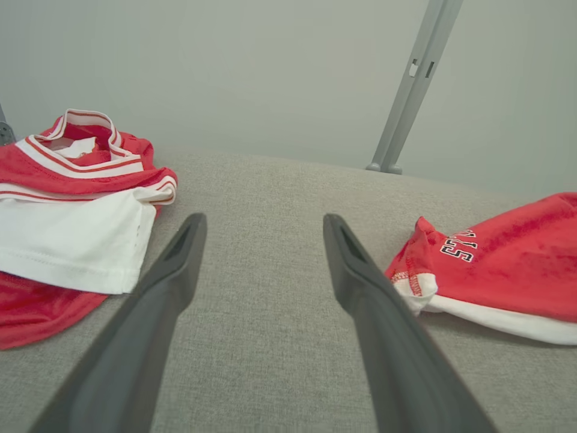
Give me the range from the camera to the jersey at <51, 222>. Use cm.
17.9 centimetres
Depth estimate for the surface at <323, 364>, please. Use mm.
187 millimetres
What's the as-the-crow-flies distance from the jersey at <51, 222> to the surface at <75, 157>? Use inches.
4.1 inches
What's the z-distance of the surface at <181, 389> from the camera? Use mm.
159 millimetres
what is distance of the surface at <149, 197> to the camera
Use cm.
22.5 centimetres
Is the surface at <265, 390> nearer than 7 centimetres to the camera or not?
no
